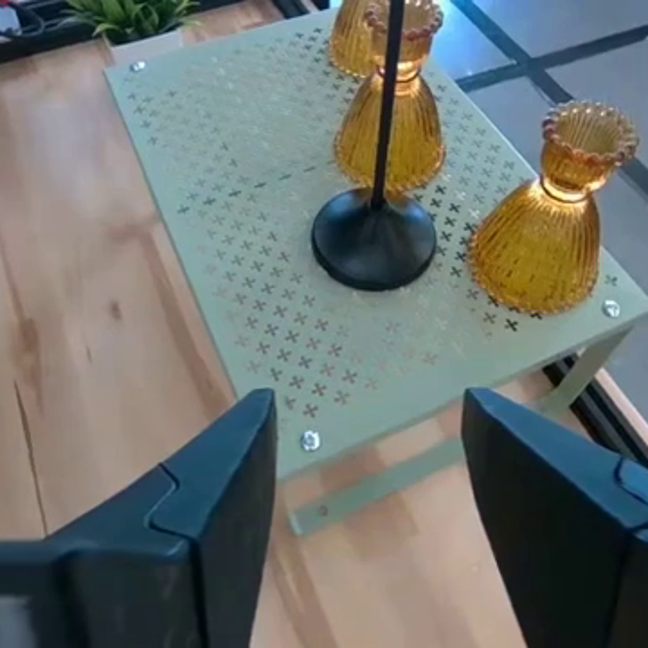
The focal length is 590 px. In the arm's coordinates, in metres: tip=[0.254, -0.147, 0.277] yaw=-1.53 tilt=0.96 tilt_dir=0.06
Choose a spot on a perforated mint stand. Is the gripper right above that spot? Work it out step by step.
Perforated mint stand: pixel (294, 198)
Where the gripper would land: (361, 624)
Gap right in the picture ≈ -0.036 m
Gap up in the picture ≈ 0.208 m
Picture right, in the arm's axes = (cos(yaw), sin(yaw)) = (cos(-1.53), sin(-1.53)) = (0.041, -0.999)
Picture up, in the arm's axes = (-sin(yaw), cos(yaw)) = (0.999, 0.041)
Move = gap right · picture right + gap up · picture up = -0.036 · (0.041, -0.999) + 0.208 · (0.999, 0.041) = (0.206, 0.044) m
Goal = tip + move = (0.254, -0.147) + (0.206, 0.044) = (0.460, -0.103) m
Length of the move = √(0.206² + 0.044²) = 0.211 m
Lined up (within 0.02 m)? 0.211 ≥ 0.02, so no
